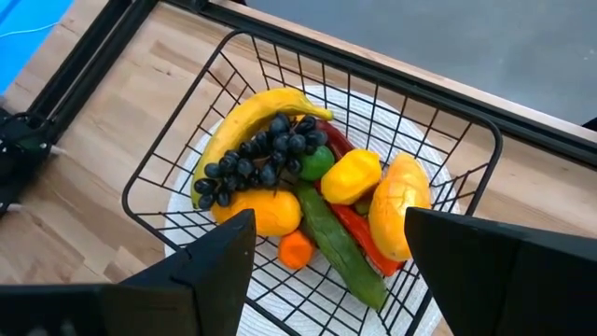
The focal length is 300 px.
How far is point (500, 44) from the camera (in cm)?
127.4
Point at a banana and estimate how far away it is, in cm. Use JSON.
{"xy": [284, 101], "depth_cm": 33.6}
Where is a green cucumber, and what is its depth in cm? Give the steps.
Pixel: (339, 247)
Opposite edges: (294, 187), (381, 306)
Apparent size = √((381 - 294)² + (306 - 187)²) = 147 px
Real size ≈ 15.7 cm
Distance from the camera = focal length · real size / apparent size = 300 · 15.7 / 147 = 32.0 cm
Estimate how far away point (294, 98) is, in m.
0.337
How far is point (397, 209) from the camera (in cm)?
27.7
